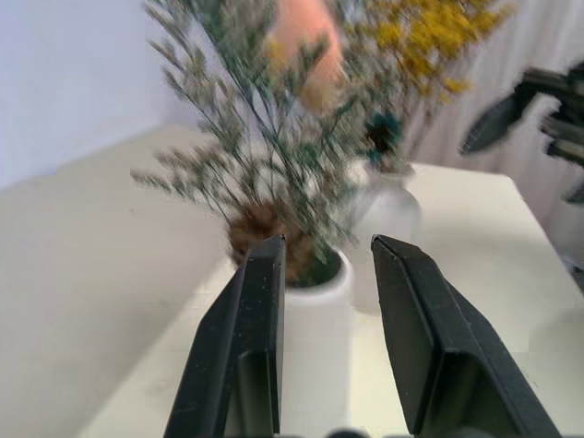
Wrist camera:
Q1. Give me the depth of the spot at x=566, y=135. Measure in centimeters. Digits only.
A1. 23.7

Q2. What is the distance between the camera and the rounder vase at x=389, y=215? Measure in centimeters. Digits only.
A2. 30.1

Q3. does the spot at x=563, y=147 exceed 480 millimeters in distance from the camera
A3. No

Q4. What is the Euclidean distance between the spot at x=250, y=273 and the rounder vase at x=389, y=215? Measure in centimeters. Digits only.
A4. 24.4

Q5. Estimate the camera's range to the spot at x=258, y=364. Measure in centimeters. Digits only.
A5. 6.1

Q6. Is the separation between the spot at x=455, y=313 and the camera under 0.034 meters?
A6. No

